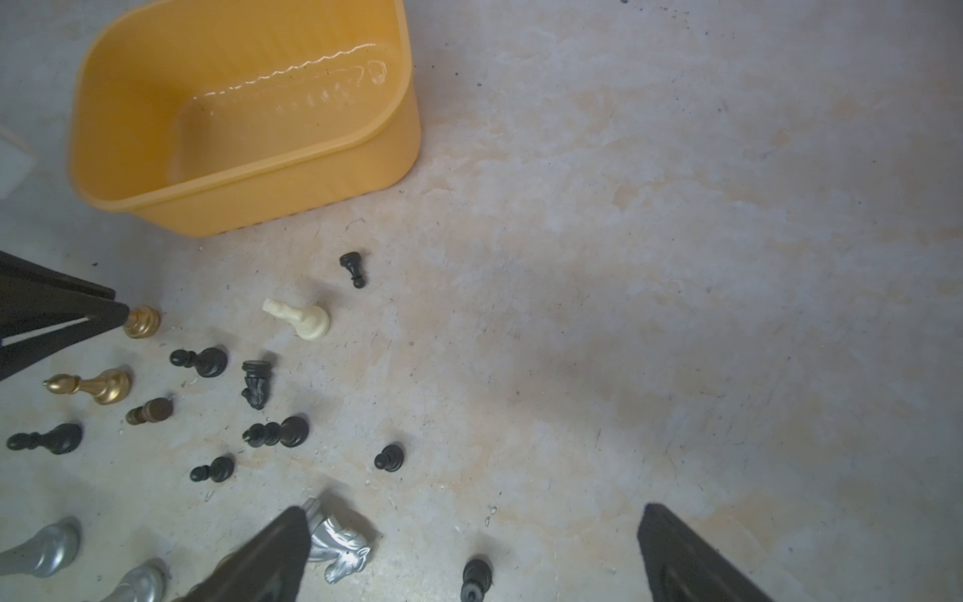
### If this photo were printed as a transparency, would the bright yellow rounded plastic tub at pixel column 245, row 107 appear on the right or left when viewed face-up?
left

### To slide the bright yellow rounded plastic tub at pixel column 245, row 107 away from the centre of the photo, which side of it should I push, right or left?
right

